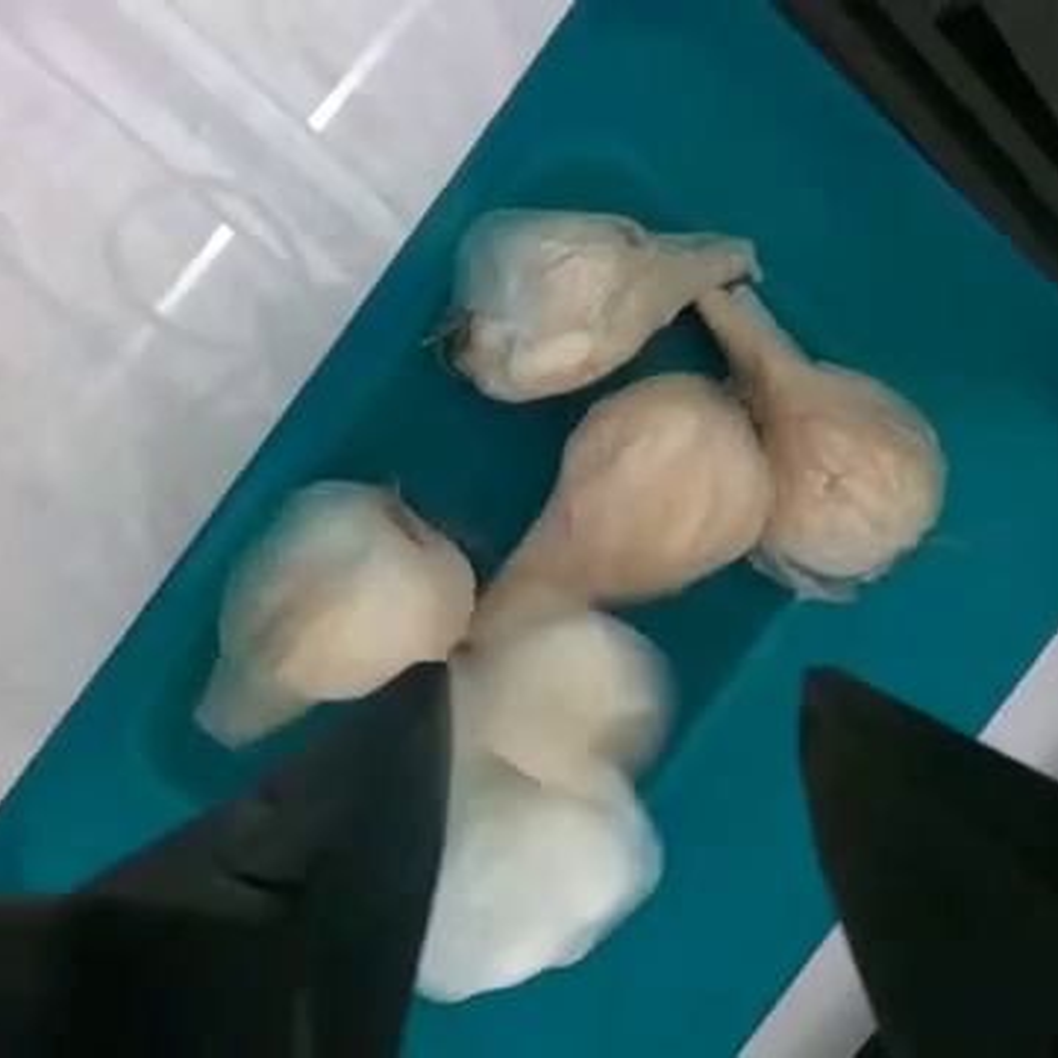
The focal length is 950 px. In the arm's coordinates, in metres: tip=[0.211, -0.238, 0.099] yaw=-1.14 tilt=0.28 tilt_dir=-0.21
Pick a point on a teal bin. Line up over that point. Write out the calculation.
Teal bin: at (680, 121)
Where the gripper would land: (536, 584)
Error right in the image ≈ 0.034 m
Error up in the image ≈ 0.091 m
Image right, in the arm's axes = (cos(yaw), sin(yaw)) = (cos(-1.14), sin(-1.14)) = (0.418, -0.909)
Image up, in the arm's axes = (-sin(yaw), cos(yaw)) = (0.909, 0.418)
Move = error right × image right + error up × image up = 0.034 × (0.418, -0.909) + 0.091 × (0.909, 0.418) = (0.097, 0.007) m
Target = tip + move = (0.211, -0.238) + (0.097, 0.007) = (0.308, -0.231) m
Length of the move = √(0.097² + 0.007²) = 0.097 m
Already lined up (within 0.02 m)? 0.097 ≥ 0.02, so no
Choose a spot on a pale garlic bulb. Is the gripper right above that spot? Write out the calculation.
Pale garlic bulb: at (653, 512)
Where the gripper would land: (536, 584)
Error right in the image ≈ 0.019 m
Error up in the image ≈ 0.014 m
Image right, in the arm's axes = (cos(yaw), sin(yaw)) = (cos(-1.14), sin(-1.14)) = (0.418, -0.909)
Image up, in the arm's axes = (-sin(yaw), cos(yaw)) = (0.909, 0.418)
Move = error right × image right + error up × image up = 0.019 × (0.418, -0.909) + 0.014 × (0.909, 0.418) = (0.021, -0.011) m
Target = tip + move = (0.211, -0.238) + (0.021, -0.011) = (0.232, -0.249) m
Length of the move = √(0.021² + (-0.011)²) = 0.024 m
Lined up (within 0.02 m)? 0.024 ≥ 0.02, so no
